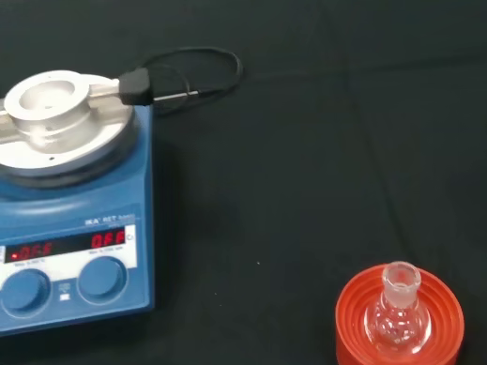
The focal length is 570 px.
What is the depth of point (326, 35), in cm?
82.5
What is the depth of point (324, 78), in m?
0.747
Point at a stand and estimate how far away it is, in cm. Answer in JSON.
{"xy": [442, 339], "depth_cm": 42.4}
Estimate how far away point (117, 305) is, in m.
0.468
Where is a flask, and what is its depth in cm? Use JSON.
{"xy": [400, 319], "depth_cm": 42.0}
